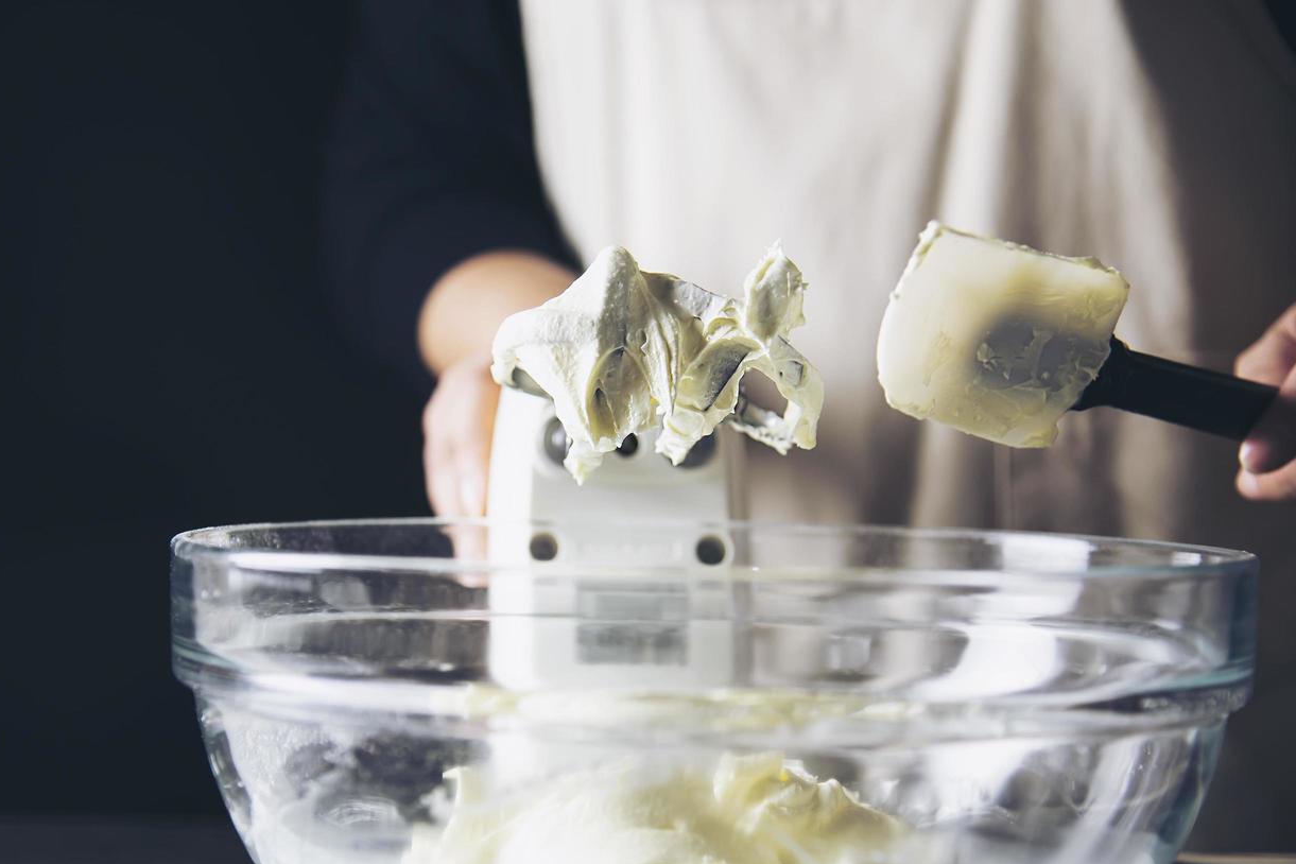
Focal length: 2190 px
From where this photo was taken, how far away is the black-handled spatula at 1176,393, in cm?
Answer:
Approximately 53.6 centimetres
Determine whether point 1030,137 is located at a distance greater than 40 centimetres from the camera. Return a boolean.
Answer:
True
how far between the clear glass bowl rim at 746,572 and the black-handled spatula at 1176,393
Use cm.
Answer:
Approximately 12.1 centimetres
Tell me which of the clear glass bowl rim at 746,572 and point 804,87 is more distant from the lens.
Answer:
Point 804,87
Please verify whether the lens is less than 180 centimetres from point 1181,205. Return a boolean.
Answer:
True
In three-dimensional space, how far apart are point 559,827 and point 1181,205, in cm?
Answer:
Approximately 39.4 centimetres
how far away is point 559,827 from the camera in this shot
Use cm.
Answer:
Approximately 45.5 centimetres
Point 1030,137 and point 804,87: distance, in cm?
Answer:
Approximately 8.0 centimetres
